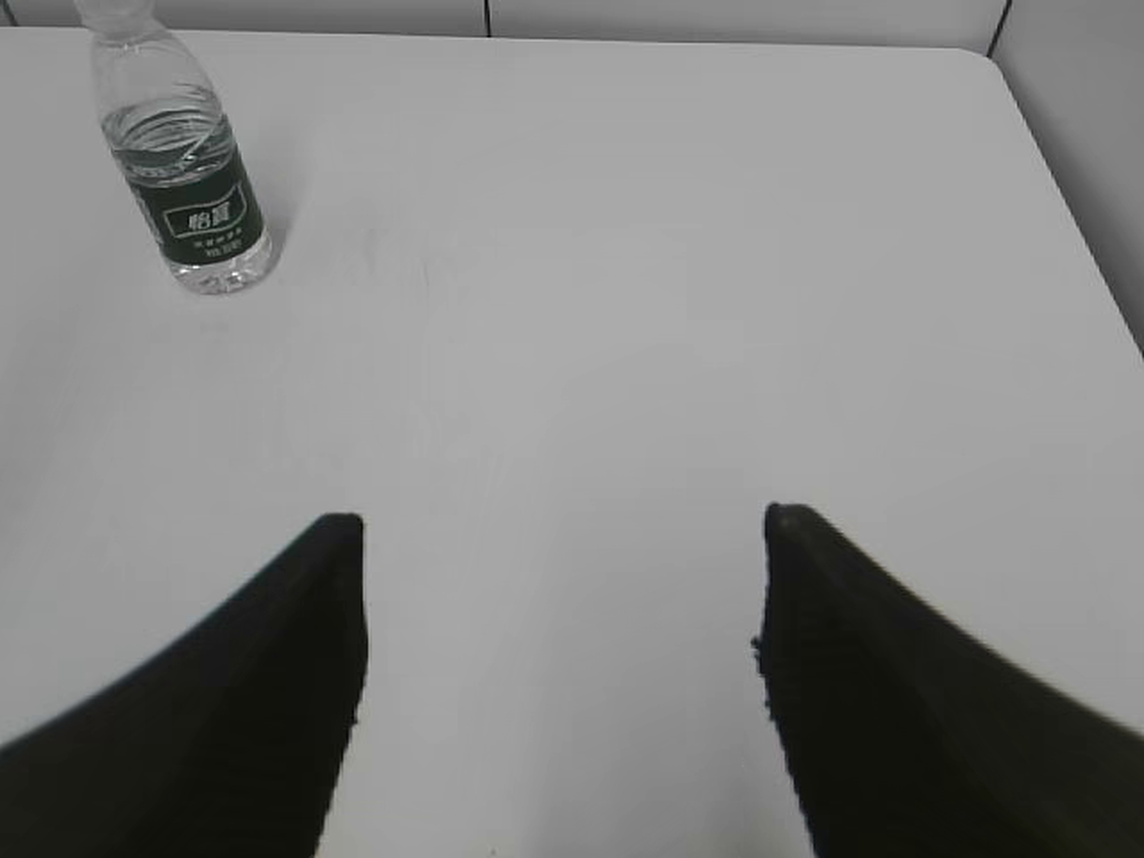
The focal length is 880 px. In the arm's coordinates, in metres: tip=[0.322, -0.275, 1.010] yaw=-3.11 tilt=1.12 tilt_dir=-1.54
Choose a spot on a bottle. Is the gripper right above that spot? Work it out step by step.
Bottle: pixel (190, 181)
Spot straight below the gripper: below the picture
Gap right in the picture: about -0.177 m
Gap up in the picture: about 0.304 m
Picture right, in the arm's axes = (cos(yaw), sin(yaw)) = (cos(-3.11), sin(-3.11)) = (-1.000, -0.032)
Picture up, in the arm's axes = (-sin(yaw), cos(yaw)) = (0.032, -1.000)
Move = gap right * picture right + gap up * picture up = -0.177 * (-1.000, -0.032) + 0.304 * (0.032, -1.000) = (0.187, -0.298) m
New position = tip + move = (0.322, -0.275) + (0.187, -0.298) = (0.509, -0.573) m
Length of the move = sqrt(0.187^2 + (-0.298)^2) = 0.352 m
Lined up (within 0.02 m)? 0.352 >= 0.02, so no
